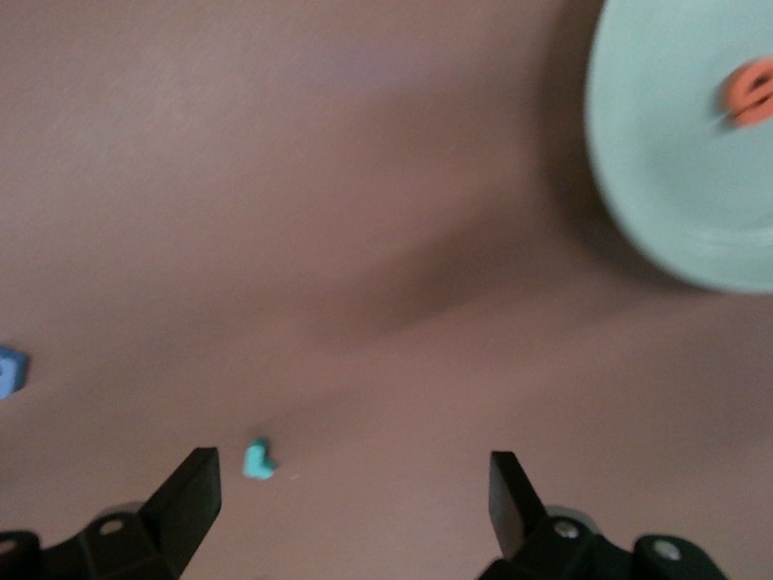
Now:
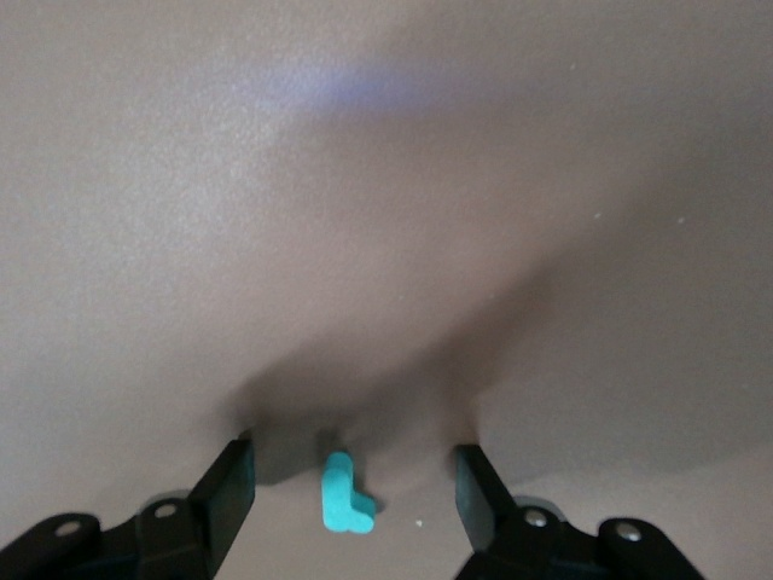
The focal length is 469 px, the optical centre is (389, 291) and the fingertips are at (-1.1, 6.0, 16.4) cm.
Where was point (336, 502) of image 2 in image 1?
[252, 462]
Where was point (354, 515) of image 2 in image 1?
[261, 469]
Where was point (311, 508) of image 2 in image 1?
[235, 463]
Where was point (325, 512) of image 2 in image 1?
[243, 467]
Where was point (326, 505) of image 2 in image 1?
[247, 463]
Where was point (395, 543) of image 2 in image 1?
[282, 485]
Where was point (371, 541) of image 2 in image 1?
[268, 484]
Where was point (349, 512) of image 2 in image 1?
[259, 467]
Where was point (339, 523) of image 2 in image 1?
[251, 473]
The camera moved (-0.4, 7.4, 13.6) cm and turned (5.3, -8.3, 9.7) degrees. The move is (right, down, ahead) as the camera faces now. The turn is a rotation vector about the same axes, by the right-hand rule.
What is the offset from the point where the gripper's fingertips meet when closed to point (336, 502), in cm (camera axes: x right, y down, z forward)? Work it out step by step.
Match in image 1: (252, 462)
Lens distortion: small
With the camera's turn undone = (252, 462) rotated by (-5.3, 8.3, -9.7) degrees = (353, 523)
Disparity in y = 523 - 502 = 21 px
Pixels from centre = 523 - 291 = 232 px
Depth = (focal length * move down - pixels from centre * move ahead) / disparity = (469 * 7.4 - 232 * 13.6) / 21 = (3470.6 - 3155.2) / 21 = 315.4 / 21 = 15.0 cm
Right of the camera = (x - centre x) * depth / focal length = (336 - 389) * 15.0 / 469 = -1.7 cm
Down from the camera = (y - centre y) * depth / focal length = (502 - 291) * 15.0 / 469 = 6.7 cm
Offset = (right, down, depth) - fingertips = (-1.7, 6.7, 15.0) - (-1.1, 6.0, 16.4) = (-0.6, 0.7, -1.4) cm
Between the fingers? yes
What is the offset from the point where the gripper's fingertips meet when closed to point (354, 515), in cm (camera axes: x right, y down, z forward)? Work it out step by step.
Match in image 1: (261, 469)
Lens distortion: small, but there's too little parallax to triangulate reliably
Estimated depth: about 14.5 cm
Right of the camera = (x - centre x) * depth / focal length = (354 - 389) * 14.5 / 469 = -1.1 cm
Down from the camera = (y - centre y) * depth / focal length = (515 - 291) * 14.5 / 469 = 6.9 cm
Offset = (right, down, depth) - fingertips = (-1.1, 6.9, 14.5) - (-1.1, 6.0, 16.4) = (0.0, 0.9, -1.9) cm
Between the fingers? yes
